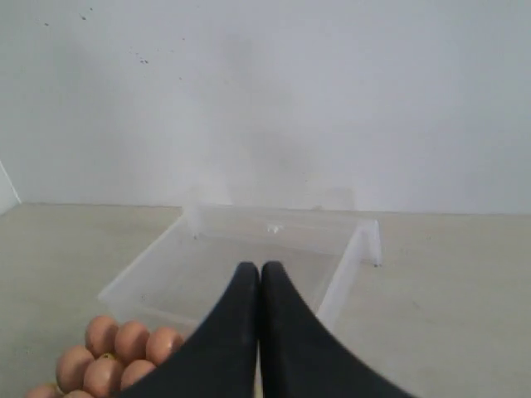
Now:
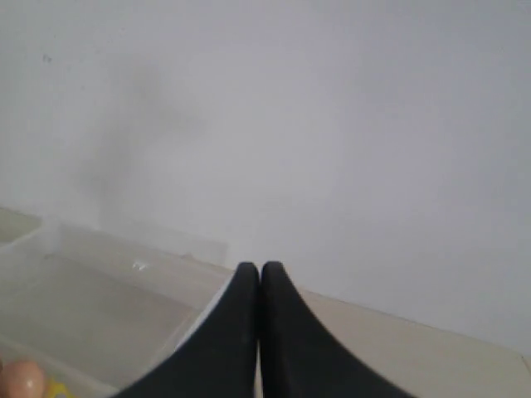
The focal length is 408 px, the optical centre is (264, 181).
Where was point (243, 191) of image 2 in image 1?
[353, 130]
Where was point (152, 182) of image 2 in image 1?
[262, 148]
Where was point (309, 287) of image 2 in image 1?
[453, 210]
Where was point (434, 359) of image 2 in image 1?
out of view
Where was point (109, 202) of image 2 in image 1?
[231, 177]
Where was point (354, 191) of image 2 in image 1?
[481, 92]
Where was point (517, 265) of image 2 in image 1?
out of view
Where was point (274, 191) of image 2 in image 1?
[385, 120]
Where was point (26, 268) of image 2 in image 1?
[181, 251]
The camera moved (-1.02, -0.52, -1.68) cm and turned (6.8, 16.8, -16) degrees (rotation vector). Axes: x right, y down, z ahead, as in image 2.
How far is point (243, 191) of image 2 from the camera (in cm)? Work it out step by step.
Match in image 1: (353, 130)
Lens distortion: small
With the camera's turn undone = (353, 130) rotated by (-6.8, -16.8, 16) degrees = (237, 188)
Shift in x = 237 - 243 = -6 px, too small to triangulate
Depth: about 67.0 cm
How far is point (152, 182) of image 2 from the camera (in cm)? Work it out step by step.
Match in image 1: (262, 148)
Lens distortion: small
With the camera's turn undone = (262, 148) rotated by (-6.8, -16.8, 16) degrees = (143, 179)
Shift in x = 143 - 152 = -9 px, too small to triangulate
Depth: about 70.1 cm
